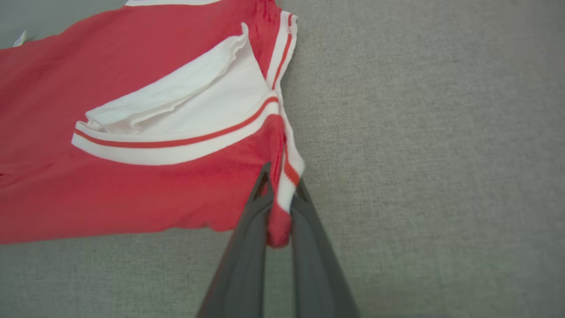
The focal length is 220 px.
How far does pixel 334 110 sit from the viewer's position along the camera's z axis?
0.146m

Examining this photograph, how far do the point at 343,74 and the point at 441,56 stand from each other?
0.070 meters

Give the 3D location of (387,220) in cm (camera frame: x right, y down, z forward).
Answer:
(6.0, 3.7, 12.1)

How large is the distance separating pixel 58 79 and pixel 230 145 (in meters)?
0.192

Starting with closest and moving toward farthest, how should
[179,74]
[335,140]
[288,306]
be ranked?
[288,306] → [335,140] → [179,74]

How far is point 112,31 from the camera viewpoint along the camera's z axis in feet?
0.656

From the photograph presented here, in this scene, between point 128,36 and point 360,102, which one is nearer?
point 360,102

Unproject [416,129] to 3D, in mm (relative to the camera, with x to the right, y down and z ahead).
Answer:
(86, -17, 134)

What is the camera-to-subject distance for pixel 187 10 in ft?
0.629

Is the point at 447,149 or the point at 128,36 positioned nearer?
the point at 447,149

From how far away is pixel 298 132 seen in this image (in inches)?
5.66

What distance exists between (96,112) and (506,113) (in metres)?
0.288

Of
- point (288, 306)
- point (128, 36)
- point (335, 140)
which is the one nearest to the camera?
point (288, 306)

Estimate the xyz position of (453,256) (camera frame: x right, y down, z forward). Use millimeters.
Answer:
(93, 54, 111)

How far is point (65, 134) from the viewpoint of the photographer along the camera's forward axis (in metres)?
0.167

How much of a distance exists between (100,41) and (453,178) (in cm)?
30.9

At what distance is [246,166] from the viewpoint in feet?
0.453

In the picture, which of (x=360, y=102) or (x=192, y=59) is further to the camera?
(x=192, y=59)

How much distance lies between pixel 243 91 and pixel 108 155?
4.24 inches

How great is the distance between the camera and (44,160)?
16.0 cm

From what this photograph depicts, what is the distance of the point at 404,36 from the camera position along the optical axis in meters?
0.158

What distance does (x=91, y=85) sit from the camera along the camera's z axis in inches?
7.19
